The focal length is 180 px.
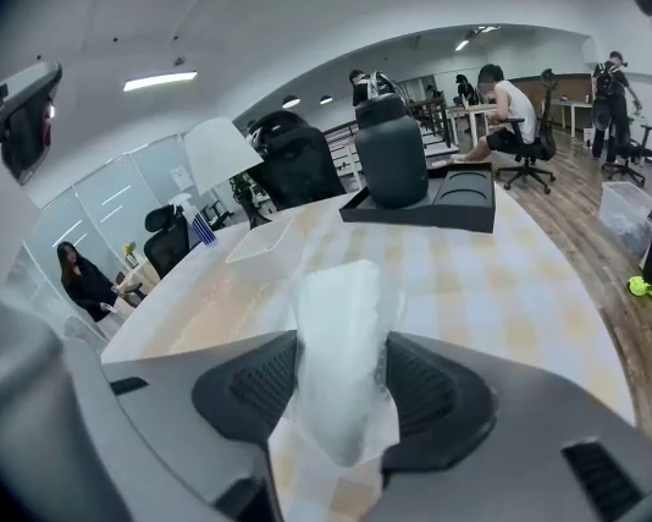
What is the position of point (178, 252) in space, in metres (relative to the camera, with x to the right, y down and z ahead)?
(-1.224, -0.050, 1.349)

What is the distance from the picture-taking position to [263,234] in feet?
1.431

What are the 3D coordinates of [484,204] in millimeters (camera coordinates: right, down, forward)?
(256, -88, 229)

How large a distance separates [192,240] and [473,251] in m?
4.149

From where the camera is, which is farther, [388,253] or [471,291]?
[388,253]

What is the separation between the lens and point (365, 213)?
359mm

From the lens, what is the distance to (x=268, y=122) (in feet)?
2.117

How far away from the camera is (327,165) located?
0.670 meters

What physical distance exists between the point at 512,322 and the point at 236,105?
4.966 m

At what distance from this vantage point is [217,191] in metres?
4.062

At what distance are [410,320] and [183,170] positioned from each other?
177.29 inches

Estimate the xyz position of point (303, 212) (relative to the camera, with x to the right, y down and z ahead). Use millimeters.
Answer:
(-77, -162, 605)

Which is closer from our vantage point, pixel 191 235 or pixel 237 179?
pixel 237 179

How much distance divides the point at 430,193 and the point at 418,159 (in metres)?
0.093

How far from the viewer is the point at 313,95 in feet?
14.329

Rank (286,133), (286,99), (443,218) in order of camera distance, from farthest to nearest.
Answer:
(286,99)
(286,133)
(443,218)

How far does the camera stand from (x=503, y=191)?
0.867 ft

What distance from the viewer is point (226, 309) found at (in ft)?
1.148

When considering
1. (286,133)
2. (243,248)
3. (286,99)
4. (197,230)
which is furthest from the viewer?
(286,99)

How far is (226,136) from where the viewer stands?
408 mm

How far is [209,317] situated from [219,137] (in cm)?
44.2

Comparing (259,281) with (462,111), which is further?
(462,111)

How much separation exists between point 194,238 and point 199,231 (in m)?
3.318
